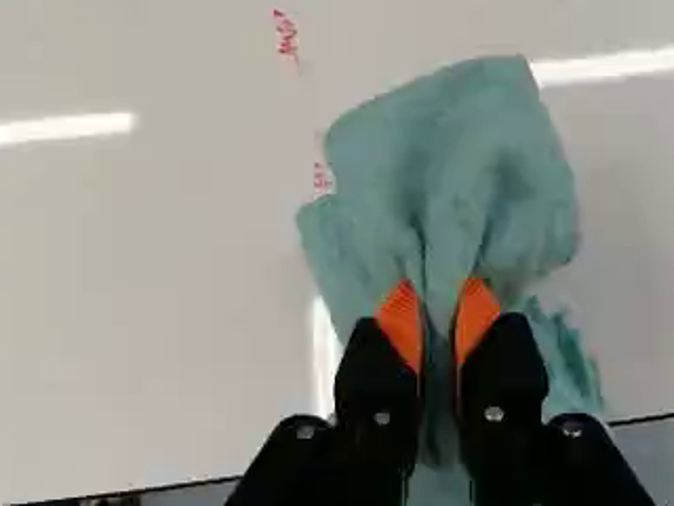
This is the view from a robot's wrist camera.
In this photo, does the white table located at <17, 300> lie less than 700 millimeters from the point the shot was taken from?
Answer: yes
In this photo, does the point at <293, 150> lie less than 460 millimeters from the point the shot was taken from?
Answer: yes
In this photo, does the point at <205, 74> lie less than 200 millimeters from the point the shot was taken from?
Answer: no
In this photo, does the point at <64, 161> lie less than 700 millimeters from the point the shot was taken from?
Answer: yes
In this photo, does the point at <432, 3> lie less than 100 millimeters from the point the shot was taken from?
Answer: no
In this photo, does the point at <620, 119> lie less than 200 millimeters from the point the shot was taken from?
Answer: no
